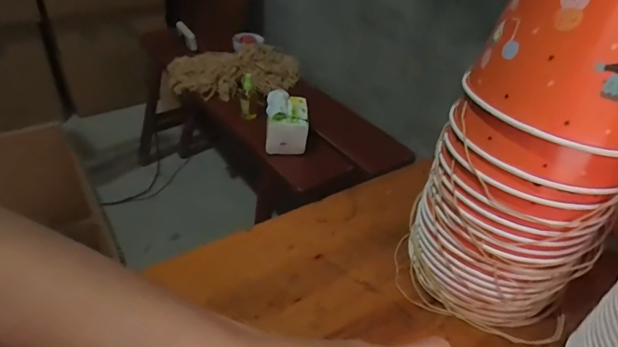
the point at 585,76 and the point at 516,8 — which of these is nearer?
the point at 585,76

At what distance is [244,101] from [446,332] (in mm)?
821

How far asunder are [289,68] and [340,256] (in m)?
0.90

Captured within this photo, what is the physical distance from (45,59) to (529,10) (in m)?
1.93

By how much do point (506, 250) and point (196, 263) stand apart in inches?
12.22

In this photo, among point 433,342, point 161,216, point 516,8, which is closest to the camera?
point 433,342

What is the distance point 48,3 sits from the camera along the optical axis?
1.66 metres

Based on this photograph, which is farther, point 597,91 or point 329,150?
point 329,150

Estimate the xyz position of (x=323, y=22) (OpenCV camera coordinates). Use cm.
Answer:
(4.9, -51.7, 145.1)

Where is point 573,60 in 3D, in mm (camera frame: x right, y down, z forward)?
(190, -81, 305)

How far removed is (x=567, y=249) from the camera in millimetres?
385

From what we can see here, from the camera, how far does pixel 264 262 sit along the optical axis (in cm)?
48.6

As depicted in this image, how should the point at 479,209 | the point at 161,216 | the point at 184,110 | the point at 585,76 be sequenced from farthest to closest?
the point at 184,110 → the point at 161,216 → the point at 479,209 → the point at 585,76

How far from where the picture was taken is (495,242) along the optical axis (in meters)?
0.39

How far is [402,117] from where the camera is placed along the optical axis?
1.20 meters

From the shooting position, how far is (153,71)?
1.47m

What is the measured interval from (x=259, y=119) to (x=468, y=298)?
0.83m

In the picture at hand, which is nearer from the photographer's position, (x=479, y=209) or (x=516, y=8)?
(x=516, y=8)

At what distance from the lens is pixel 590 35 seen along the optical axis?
0.29 m

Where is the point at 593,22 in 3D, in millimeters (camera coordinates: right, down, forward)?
(195, -104, 292)

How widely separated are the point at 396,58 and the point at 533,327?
834 mm

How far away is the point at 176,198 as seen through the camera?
1.54 meters

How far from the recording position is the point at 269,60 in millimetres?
1275
